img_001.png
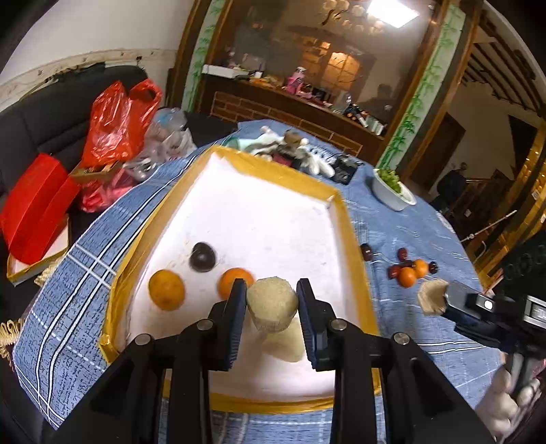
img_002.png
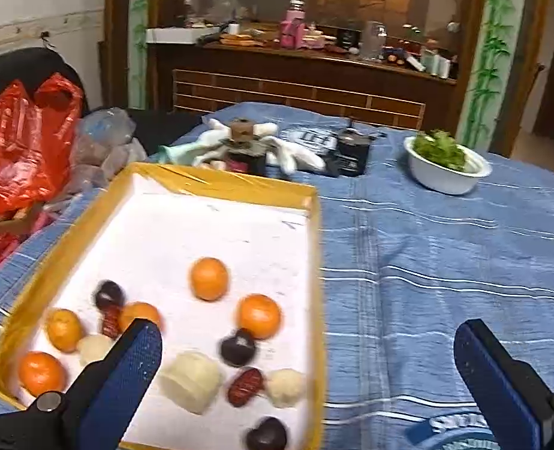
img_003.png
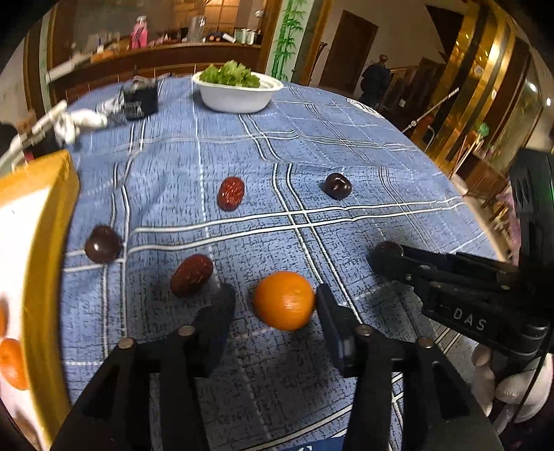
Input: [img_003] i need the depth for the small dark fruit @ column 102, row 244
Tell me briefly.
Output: Roughly 10.8 cm from the viewpoint.
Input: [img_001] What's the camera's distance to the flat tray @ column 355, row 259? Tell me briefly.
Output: 24.8 cm or so.
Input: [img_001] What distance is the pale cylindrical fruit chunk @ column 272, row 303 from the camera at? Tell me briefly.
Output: Close to 10.2 cm.
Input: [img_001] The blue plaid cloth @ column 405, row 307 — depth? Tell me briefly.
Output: 25.7 cm.
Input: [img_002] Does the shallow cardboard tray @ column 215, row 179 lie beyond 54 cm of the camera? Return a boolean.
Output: false
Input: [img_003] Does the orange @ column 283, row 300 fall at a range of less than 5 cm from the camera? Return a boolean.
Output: false
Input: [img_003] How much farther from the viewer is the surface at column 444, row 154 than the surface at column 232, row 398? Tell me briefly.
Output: 135.2 cm.
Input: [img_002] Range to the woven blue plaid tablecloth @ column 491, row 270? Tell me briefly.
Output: The depth is 38.1 cm.
